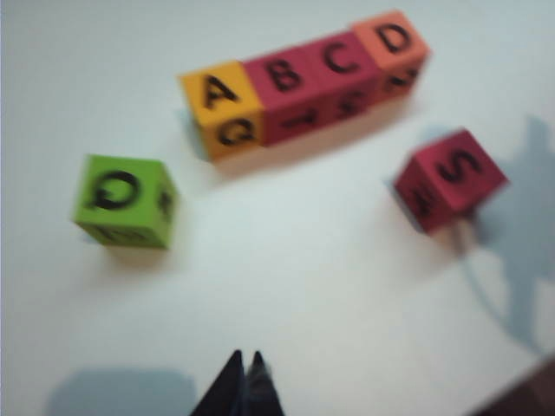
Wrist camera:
What's the as-the-crow-flies distance from the surface at (519, 66) to the surface at (500, 315)? Report lengths in millimetres. Use a full sentence.
The actual distance between the surface at (519, 66) and the surface at (500, 315) is close to 254 millimetres.
Estimate the camera's range to the surface at (314, 354). Report lengths in millimetres. Use a full sentence.
In camera coordinates, the surface at (314, 354) has a depth of 279 millimetres.
Along the viewing direction, how far away is the lime-green cube at (126, 202)? Report lengths in millimetres. Use a full sentence.
The camera depth at the lime-green cube at (126, 202) is 266 millimetres.
How far does the camera sit from the surface at (519, 66)? Report lengths in millimetres. Use a full sentence.
The camera sees the surface at (519, 66) at a depth of 393 millimetres.
Camera-to-surface at (59, 380) range? Report lengths in millimetres. Use a full sentence.
Relative to the camera, the surface at (59, 380) sits at a depth of 268 millimetres.
The surface at (59, 380) is how far from the lime-green cube at (126, 202)? Report lengths in millimetres. Use a full sentence.
Measured point to point, the lime-green cube at (126, 202) and the surface at (59, 380) are 130 millimetres apart.
Can you measure the surface at (264, 129) to the surface at (350, 214)? Report lengths in millimetres. Use a full sentence.
Taking depth into account, the surface at (264, 129) and the surface at (350, 214) are 99 millimetres apart.
depth of the surface at (223, 293)
Report lengths in millimetres. Use a full sentence.
The surface at (223, 293) is at a depth of 294 millimetres.
